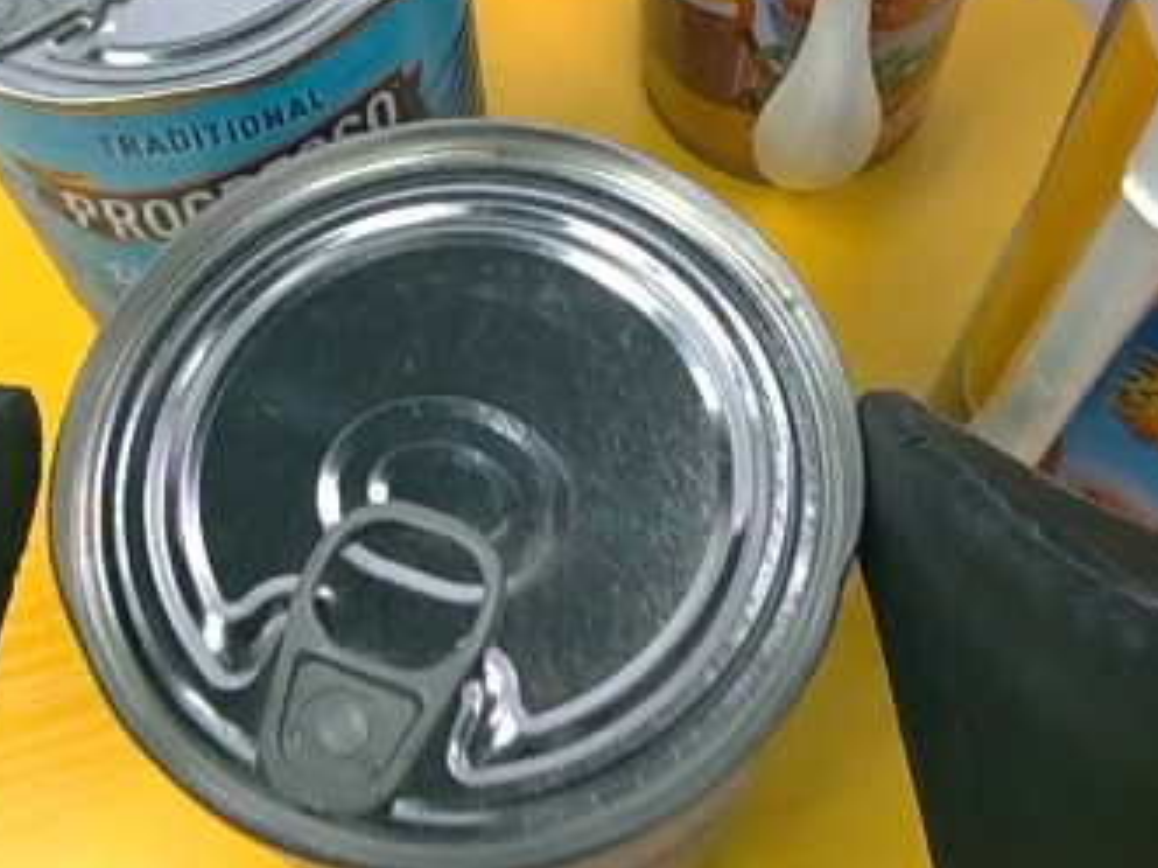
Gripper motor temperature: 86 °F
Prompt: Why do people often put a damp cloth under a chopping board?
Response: It keeps the board from sliding around while they cut.

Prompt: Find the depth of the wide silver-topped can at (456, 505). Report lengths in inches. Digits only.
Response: 5.6

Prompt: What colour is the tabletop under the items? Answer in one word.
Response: Yellow

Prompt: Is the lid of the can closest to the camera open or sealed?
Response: The lid is still sealed, with its pull tab lying in place.

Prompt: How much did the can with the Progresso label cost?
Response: Can't tell from the photo.

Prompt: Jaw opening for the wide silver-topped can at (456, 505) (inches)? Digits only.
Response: 3.3

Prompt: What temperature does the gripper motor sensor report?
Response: 86 °F

